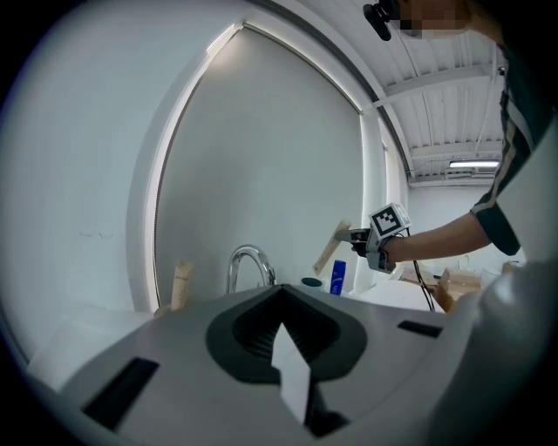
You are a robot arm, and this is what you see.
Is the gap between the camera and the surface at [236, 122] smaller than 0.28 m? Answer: no
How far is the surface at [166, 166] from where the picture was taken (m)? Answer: roughly 0.332 m
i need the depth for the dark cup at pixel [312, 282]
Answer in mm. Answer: roughly 449 mm
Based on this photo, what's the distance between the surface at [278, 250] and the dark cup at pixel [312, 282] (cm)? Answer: roughly 21.7 cm
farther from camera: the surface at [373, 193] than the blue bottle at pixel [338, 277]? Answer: yes
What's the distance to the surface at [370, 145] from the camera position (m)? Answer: roughly 1.136 m
